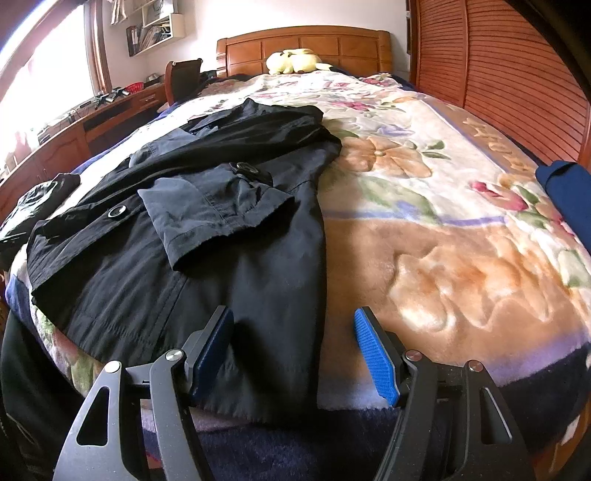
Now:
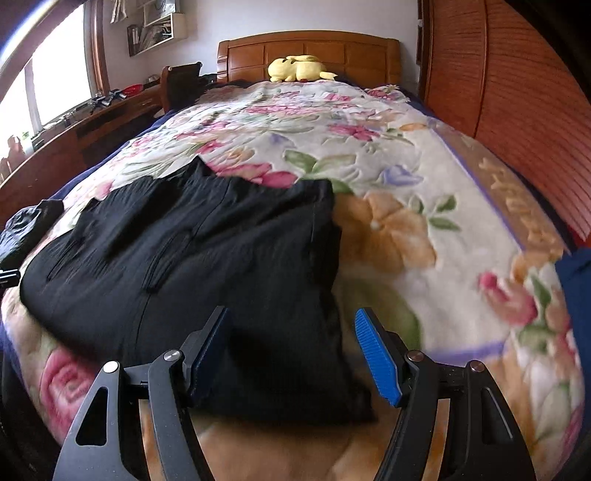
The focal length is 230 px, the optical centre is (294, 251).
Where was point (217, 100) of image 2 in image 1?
[219, 92]
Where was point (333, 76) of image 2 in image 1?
[328, 67]
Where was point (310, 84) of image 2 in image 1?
[307, 74]
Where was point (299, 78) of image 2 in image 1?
[296, 70]
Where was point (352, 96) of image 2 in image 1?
[347, 82]
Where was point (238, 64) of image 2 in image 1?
[236, 60]
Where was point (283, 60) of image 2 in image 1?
[280, 54]
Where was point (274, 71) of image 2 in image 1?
[272, 65]
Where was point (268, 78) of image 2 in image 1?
[266, 72]
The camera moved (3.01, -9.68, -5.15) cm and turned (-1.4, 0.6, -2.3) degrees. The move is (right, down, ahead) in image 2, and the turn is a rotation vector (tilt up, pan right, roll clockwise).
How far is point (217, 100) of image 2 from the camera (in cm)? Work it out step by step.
Match in image 1: (219, 92)
Lens distortion: too large to triangulate
Depth by eye ≈ 115.4 cm
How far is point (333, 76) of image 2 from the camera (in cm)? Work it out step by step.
Match in image 1: (328, 67)
Lens distortion: too large to triangulate
Depth by eye ≈ 114.2 cm
